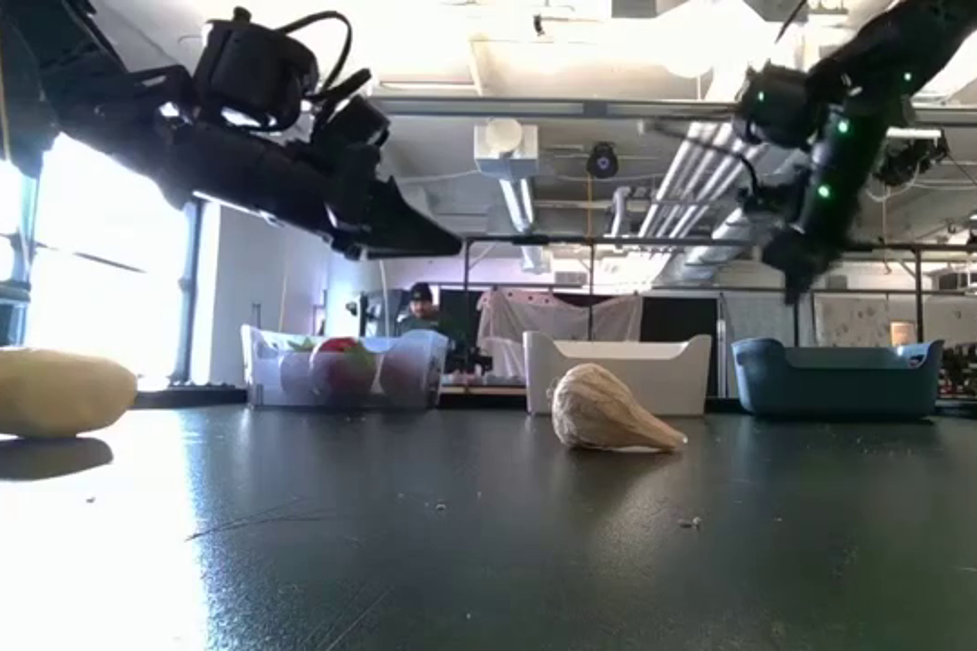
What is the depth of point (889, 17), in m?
0.497
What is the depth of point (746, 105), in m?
0.561
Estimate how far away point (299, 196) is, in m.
0.434
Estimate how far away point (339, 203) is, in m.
0.380
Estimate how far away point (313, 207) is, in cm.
43.9
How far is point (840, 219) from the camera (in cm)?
55.2
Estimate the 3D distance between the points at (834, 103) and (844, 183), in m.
0.070
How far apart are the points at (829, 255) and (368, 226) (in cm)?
39.2
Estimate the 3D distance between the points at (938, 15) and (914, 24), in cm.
1.8
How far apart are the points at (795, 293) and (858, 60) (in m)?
0.226
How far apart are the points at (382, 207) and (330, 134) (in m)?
0.070
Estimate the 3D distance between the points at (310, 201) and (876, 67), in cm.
47.6
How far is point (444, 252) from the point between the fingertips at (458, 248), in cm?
1.4
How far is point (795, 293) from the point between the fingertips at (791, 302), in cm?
2.1
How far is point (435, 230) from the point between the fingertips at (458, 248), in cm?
2.8
